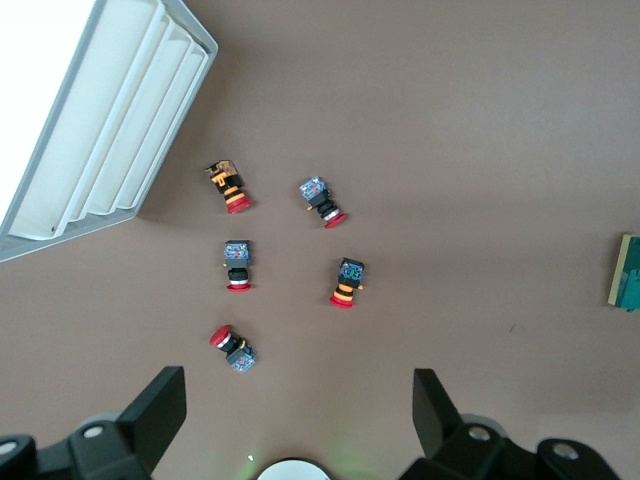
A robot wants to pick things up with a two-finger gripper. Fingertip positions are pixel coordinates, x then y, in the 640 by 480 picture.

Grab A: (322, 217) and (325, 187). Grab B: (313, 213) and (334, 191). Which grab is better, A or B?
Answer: B

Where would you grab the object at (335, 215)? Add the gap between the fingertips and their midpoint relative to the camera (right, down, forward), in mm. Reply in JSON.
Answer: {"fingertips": [[308, 211], [336, 192]], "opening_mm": 53, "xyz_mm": [-1, -65, 598]}

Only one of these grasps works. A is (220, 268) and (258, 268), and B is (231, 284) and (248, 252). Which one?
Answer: A

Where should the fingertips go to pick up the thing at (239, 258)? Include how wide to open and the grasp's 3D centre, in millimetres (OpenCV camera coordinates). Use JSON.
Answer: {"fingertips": [[222, 264], [256, 263]], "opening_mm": 53, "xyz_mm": [-132, 31, 615]}

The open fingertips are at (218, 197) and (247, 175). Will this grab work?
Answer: Yes

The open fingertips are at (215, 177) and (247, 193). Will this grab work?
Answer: No

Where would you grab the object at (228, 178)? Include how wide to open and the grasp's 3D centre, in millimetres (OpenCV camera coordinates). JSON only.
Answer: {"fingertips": [[216, 194], [246, 176]], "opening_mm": 54, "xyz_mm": [-139, -89, 586]}

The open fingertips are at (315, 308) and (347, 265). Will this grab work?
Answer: No

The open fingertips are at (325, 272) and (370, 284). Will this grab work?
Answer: Yes

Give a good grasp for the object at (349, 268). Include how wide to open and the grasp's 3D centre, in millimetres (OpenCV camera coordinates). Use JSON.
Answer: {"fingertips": [[330, 276], [364, 285]], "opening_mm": 57, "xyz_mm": [39, 59, 627]}

